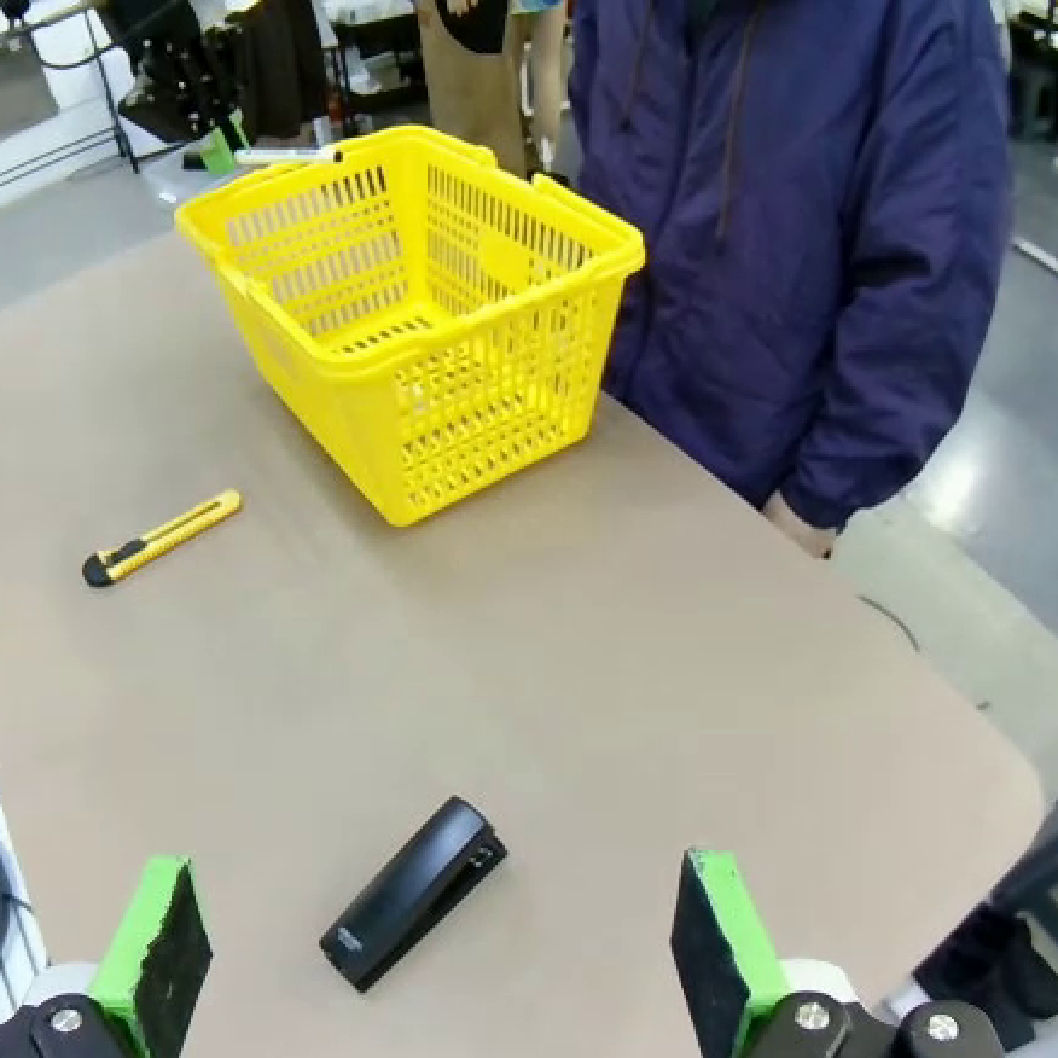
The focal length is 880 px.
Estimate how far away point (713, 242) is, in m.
0.697
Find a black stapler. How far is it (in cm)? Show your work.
Position in the image: (416, 892)
Edge pixels: (336, 969), (486, 818)
Size in the image = √((486 - 336)² + (969 - 818)²) = 213 px
True size ≈ 11.5 cm
Distance from the camera = focal length × true size / size in the image = 880 × 11.5 / 213 = 47.5 cm
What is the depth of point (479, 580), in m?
0.636
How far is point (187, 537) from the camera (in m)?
0.699
